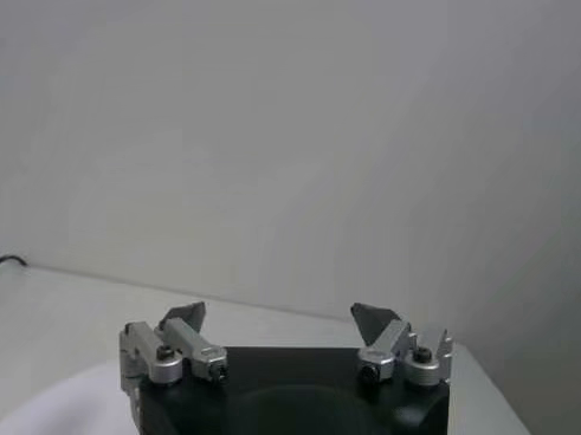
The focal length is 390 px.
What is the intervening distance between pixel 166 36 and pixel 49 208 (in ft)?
1.013

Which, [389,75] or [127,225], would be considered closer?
[389,75]

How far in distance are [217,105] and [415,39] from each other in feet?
0.856

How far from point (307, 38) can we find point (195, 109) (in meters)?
0.170

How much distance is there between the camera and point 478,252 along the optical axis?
0.536m

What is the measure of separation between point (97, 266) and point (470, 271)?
0.540 m

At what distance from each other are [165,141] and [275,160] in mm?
156

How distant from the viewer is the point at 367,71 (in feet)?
1.616

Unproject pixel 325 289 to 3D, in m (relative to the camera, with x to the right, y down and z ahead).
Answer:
(0.049, 0.102, 0.558)

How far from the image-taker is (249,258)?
555mm

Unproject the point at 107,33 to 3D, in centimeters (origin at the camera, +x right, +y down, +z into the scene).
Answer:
(-24.8, -24.8, 50.3)

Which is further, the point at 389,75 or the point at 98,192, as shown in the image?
the point at 98,192

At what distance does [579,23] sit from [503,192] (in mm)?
205

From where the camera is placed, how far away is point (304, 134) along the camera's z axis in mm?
514

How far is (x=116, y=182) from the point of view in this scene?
54.3cm

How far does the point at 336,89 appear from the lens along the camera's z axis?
0.499 meters

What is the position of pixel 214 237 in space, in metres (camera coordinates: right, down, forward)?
(-0.110, 0.028, 0.551)

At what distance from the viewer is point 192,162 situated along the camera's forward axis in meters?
0.530

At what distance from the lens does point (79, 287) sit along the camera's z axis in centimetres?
53.5

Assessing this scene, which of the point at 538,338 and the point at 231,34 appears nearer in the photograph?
the point at 231,34

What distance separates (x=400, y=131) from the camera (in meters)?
0.507
